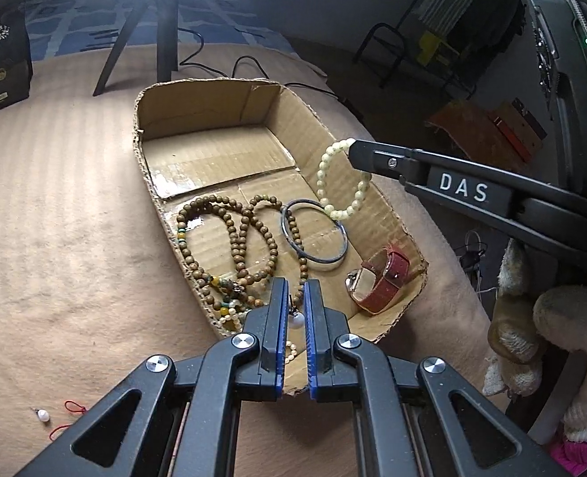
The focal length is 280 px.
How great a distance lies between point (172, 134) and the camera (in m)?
0.248

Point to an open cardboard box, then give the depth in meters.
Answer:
[203, 84], 0.225 meters

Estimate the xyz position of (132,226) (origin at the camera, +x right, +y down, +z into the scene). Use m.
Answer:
(-0.131, -0.007, 0.197)

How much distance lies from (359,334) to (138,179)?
228 mm

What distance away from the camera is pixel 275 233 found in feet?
0.800

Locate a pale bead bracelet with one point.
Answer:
(342, 185)

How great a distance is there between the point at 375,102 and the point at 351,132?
1.142 metres

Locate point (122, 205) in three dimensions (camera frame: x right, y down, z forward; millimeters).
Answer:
(-146, -25, 201)

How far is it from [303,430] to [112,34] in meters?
0.666

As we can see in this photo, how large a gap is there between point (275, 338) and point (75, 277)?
0.174m

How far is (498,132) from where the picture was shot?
4.053 ft

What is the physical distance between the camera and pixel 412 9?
114.0 cm

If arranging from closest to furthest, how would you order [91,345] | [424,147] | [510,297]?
[510,297] < [91,345] < [424,147]

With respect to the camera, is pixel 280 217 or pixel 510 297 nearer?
pixel 510 297

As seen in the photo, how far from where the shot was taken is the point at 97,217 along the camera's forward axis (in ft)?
0.611

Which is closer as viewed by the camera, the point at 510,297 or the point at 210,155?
the point at 510,297

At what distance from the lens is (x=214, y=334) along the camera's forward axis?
185 millimetres

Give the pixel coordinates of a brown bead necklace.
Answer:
(239, 243)

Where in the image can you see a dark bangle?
(315, 260)

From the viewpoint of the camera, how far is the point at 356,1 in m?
1.276

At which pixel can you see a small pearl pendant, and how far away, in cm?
(296, 320), 20.7 cm

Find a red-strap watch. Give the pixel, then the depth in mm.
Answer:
[383,279], 194 mm

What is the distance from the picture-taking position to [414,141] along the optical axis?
4.100 feet
